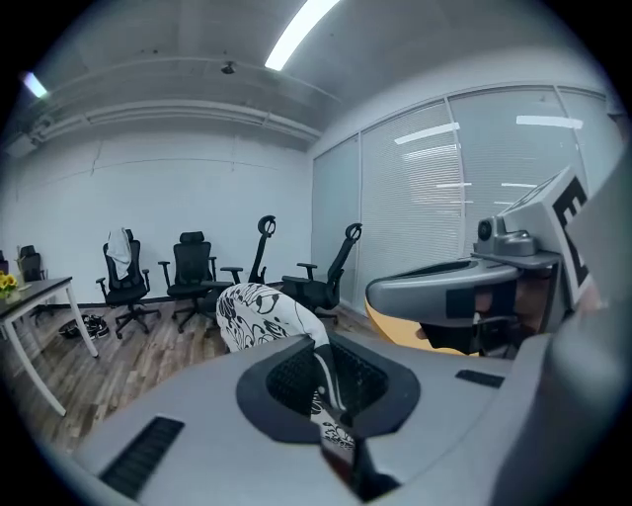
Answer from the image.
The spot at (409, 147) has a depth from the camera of 1.1m.
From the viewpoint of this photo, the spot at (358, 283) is 1.8m away.
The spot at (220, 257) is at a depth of 2.0m.
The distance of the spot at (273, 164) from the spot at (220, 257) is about 1.7m.
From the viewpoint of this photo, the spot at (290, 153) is 2.4m away.
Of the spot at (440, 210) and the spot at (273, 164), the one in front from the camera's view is the spot at (440, 210).
